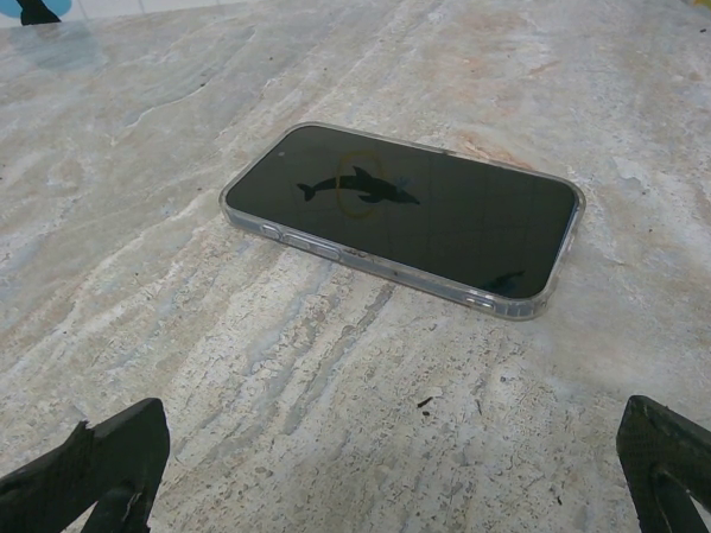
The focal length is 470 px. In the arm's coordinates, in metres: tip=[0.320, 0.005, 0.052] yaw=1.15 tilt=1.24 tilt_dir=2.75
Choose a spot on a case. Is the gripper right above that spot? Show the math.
Case: pixel (513, 309)
Spot straight below the gripper: (408, 497)
Gap right in the image ≈ 0.039 m
Gap up in the image ≈ 0.059 m
Image right, in the arm's axes = (cos(yaw), sin(yaw)) = (cos(1.15), sin(1.15)) = (0.408, 0.913)
Image up, in the arm's axes = (-sin(yaw), cos(yaw)) = (-0.913, 0.408)
Move = gap right · image right + gap up · image up = 0.039 · (0.408, 0.913) + 0.059 · (-0.913, 0.408) = (-0.038, 0.060) m
Goal = tip + move = (0.320, 0.005) + (-0.038, 0.060) = (0.282, 0.065) m
Distance to move = √((-0.038)² + 0.060²) = 0.071 m
Lined up (within 0.02 m)? 0.071 ≥ 0.02, so no
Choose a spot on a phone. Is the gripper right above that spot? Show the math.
Phone: pixel (463, 229)
Spot straight below the gripper: (408, 497)
Gap right in the image ≈ 0.026 m
Gap up in the image ≈ 0.095 m
Image right, in the arm's axes = (cos(yaw), sin(yaw)) = (cos(1.15), sin(1.15)) = (0.408, 0.913)
Image up, in the arm's axes = (-sin(yaw), cos(yaw)) = (-0.913, 0.408)
Move = gap right · image right + gap up · image up = 0.026 · (0.408, 0.913) + 0.095 · (-0.913, 0.408) = (-0.076, 0.062) m
Goal = tip + move = (0.320, 0.005) + (-0.076, 0.062) = (0.244, 0.067) m
Distance to move = √((-0.076)² + 0.062²) = 0.098 m
Lined up (within 0.02 m)? 0.098 ≥ 0.02, so no
